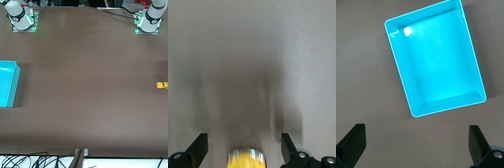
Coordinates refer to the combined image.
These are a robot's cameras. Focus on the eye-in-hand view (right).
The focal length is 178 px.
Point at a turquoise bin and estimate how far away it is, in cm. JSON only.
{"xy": [436, 62], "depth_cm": 62.5}
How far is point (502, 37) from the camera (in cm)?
59.0
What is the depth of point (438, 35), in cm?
61.4
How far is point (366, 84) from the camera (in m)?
0.68
